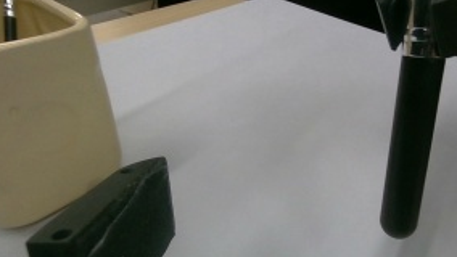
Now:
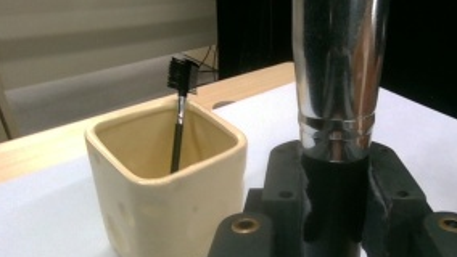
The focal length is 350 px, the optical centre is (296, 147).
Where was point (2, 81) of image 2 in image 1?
out of view
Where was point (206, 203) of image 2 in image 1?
[34, 103]
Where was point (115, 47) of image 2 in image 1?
hidden
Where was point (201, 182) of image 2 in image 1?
[11, 70]
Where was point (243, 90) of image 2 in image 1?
[161, 22]
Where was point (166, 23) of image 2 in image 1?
out of view
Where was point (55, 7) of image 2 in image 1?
out of view
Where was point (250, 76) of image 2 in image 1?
[171, 8]
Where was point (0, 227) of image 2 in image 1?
out of view
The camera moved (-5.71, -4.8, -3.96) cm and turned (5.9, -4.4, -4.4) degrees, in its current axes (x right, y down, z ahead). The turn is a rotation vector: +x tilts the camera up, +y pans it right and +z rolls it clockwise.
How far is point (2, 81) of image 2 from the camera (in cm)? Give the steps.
In image 1: out of view, so can't triangulate
Depth ≈ 118.8 cm
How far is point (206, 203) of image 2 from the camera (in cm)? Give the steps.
In image 1: (34, 103)
Lens distortion: small
Without the rotation = (34, 103) rotated by (-5.9, 4.4, 4.4) degrees = (79, 123)
Shift in x = 79 − 206 = -127 px
Pixels from centre = 79 − 296 = -217 px
Depth = (focal length × move right − pixels from centre × move ahead) / shift = (350 × (-5.71) − (-217) × (-3.96)) / (-127) = (-1998.5 − 859.32) / (-127) = -2857.82 / (-127) = 22.5 cm
